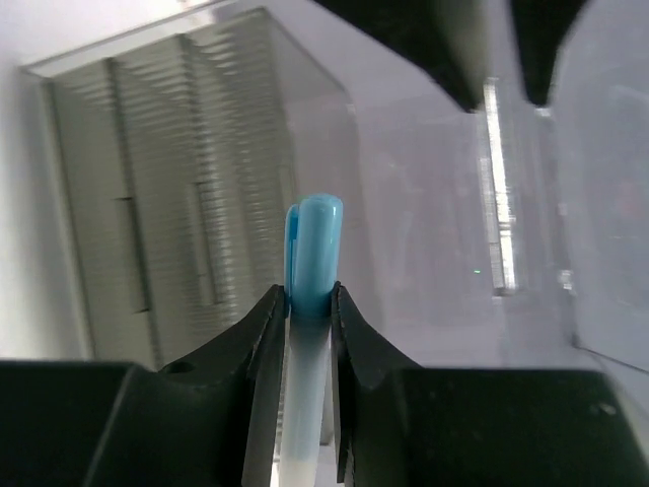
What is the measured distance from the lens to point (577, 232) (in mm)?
415

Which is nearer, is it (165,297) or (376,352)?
(376,352)

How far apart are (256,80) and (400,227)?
0.208 metres

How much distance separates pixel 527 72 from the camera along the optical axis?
97mm

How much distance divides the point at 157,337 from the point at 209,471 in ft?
0.672

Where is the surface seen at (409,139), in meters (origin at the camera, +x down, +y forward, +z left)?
(-0.103, 0.372, -0.079)

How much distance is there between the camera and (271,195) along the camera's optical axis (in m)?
0.215

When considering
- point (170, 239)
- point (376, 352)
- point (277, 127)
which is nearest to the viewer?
point (376, 352)

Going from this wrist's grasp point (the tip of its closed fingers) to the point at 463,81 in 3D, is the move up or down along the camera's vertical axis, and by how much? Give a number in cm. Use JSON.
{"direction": "up", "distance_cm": 6.1}

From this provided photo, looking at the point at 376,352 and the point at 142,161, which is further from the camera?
the point at 142,161

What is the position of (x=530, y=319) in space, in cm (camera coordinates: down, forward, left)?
(7.6, 43.0, -22.5)

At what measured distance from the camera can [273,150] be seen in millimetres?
212

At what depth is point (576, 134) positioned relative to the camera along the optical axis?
40.8cm

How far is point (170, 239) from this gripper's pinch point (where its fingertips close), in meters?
0.119

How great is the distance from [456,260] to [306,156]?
0.569 feet

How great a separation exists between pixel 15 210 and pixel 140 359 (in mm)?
112

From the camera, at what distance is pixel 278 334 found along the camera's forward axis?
0.104m

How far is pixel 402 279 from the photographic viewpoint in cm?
38.2

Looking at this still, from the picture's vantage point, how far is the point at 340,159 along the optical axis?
372 mm

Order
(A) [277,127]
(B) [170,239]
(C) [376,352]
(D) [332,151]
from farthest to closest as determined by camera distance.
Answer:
1. (D) [332,151]
2. (B) [170,239]
3. (A) [277,127]
4. (C) [376,352]

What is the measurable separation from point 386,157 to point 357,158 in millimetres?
28

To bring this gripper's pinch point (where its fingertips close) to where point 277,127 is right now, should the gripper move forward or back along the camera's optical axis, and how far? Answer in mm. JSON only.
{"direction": "forward", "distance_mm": 61}

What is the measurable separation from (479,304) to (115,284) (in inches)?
12.47

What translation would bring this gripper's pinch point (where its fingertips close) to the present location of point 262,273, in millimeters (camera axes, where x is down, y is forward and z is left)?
(-3, 71, 28)

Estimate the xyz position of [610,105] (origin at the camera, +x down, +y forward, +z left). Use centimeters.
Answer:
(-14.7, 39.8, -29.0)

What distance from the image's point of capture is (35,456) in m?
0.030

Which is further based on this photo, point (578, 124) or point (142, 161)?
point (578, 124)
